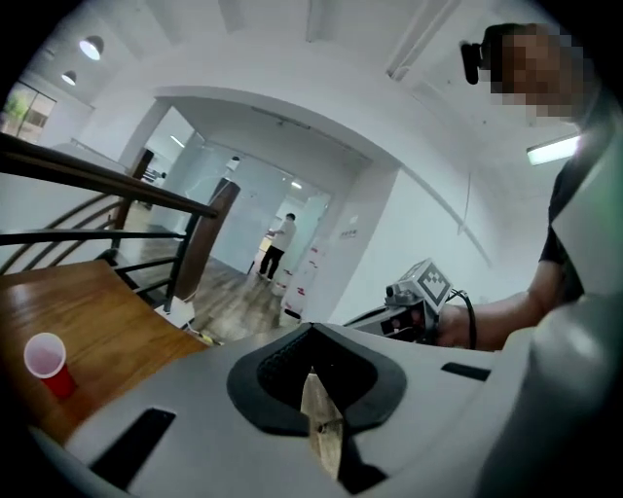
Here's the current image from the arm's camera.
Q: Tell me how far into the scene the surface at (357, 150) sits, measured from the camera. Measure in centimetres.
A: about 123 centimetres
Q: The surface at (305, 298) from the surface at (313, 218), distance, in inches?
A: about 67 inches
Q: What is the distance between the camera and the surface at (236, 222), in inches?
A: about 112 inches
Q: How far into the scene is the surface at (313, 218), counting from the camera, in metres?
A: about 3.05 metres
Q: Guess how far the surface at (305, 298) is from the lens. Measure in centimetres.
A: about 205 centimetres
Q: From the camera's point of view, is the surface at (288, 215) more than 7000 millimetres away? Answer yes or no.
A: no
